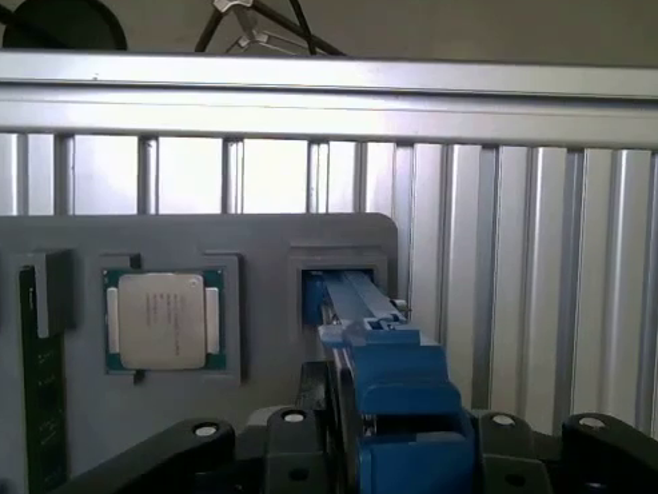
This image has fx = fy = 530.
Point to the memory stick, then give the depth in centimetres. Don't guess: give "not visible" if it isn't shown.

(x=44, y=393), 22.8 cm

what is distance of the spot at pixel (x=95, y=216) to the camera

About 23.7 cm

How much distance separates the camera from the spot at pixel (x=413, y=274)?

About 24.7 cm

Can you tell how far the processor chip is from the camera? Don't guess: give "not visible" if it isn't shown.

About 22.7 cm

